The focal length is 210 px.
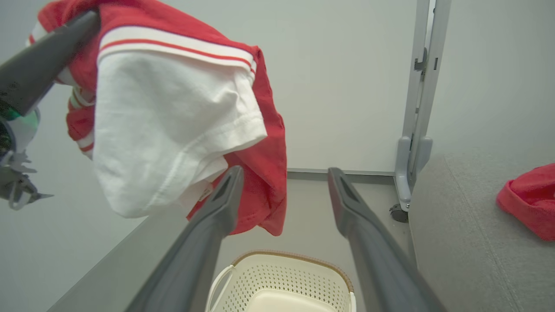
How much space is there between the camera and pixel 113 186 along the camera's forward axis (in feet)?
0.416

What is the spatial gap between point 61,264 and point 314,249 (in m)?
0.778

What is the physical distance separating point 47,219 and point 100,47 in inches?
28.92

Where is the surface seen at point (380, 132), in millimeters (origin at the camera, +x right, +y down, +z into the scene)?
(385, -87, 785)

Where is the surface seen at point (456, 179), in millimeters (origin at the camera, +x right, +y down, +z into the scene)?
(356, 47, 410)

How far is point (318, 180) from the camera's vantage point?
0.997m

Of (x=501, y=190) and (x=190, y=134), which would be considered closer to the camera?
(x=190, y=134)

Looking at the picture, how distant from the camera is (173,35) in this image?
0.434ft

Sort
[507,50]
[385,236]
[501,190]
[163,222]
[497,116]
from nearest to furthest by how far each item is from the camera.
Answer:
[385,236], [501,190], [507,50], [497,116], [163,222]

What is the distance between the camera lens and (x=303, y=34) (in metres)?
0.699

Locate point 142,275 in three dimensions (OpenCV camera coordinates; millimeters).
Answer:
(-458, 409, 708)

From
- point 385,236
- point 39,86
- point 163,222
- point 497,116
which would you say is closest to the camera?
point 385,236

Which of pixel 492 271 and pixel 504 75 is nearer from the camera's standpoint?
pixel 492 271

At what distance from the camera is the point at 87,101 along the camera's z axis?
14.9 cm

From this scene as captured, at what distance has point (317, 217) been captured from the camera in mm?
808

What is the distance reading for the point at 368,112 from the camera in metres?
0.761

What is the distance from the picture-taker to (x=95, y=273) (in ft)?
2.458

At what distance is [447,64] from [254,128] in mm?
755

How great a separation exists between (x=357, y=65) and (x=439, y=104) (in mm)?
296

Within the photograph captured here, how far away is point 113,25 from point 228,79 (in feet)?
0.245

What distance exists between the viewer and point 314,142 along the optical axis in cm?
88.7

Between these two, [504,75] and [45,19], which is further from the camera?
[504,75]

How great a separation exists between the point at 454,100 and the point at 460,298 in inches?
24.17
